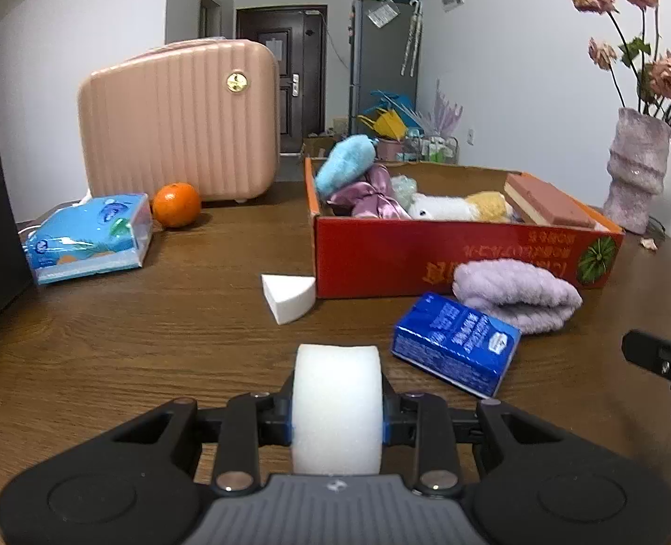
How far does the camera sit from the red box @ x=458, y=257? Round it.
11 inches
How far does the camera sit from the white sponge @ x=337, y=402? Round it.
4 inches
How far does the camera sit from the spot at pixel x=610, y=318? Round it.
10 inches
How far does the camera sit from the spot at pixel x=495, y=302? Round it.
9 inches
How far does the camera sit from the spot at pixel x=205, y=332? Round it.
10 inches
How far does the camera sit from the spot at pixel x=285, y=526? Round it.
2 inches
